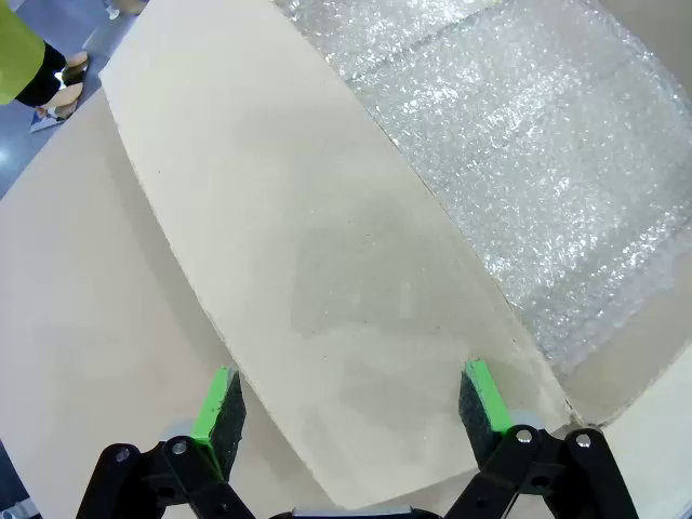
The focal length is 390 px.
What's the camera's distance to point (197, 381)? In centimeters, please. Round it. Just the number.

25

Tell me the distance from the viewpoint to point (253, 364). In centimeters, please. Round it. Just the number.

17

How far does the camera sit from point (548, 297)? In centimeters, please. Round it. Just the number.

22

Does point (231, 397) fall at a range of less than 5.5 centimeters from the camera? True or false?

false

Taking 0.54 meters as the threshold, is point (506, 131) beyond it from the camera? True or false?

false

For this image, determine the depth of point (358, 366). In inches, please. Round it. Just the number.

6

